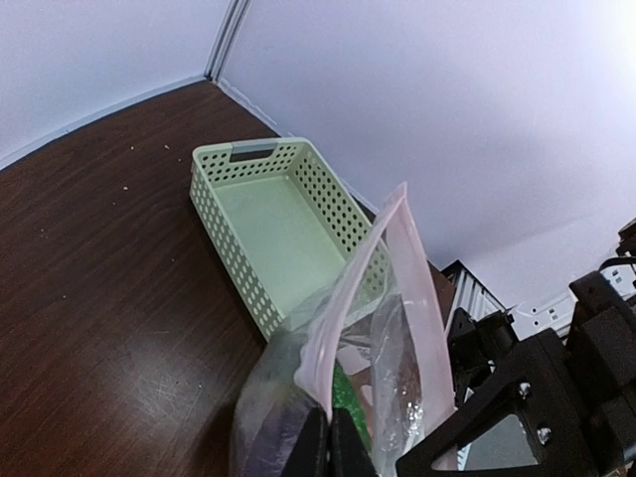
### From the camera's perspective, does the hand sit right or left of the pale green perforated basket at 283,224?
right

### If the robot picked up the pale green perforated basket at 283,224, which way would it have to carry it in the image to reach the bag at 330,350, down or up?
down

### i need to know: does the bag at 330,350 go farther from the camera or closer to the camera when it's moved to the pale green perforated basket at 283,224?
farther

